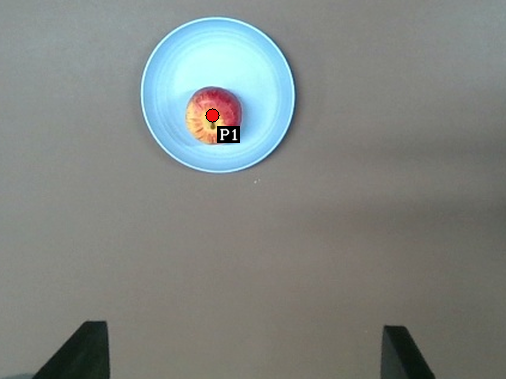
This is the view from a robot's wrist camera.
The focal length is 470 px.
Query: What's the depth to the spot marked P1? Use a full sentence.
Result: The spot marked P1 lies at roughly 0.563 m from the camera.
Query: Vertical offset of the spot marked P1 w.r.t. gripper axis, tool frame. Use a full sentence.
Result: The up/down offset of the spot marked P1 from the tool axis, in the gripper's frame, is 0.102 m up.
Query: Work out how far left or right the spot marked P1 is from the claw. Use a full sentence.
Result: I need to move sideways to line up with the spot marked P1, and the move is 0.067 m left.
